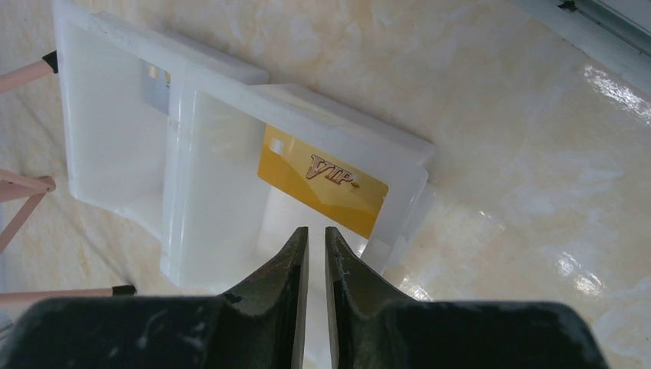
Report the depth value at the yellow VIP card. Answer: 18.8 centimeters
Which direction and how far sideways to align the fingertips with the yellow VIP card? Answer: right by 1.0 centimeters
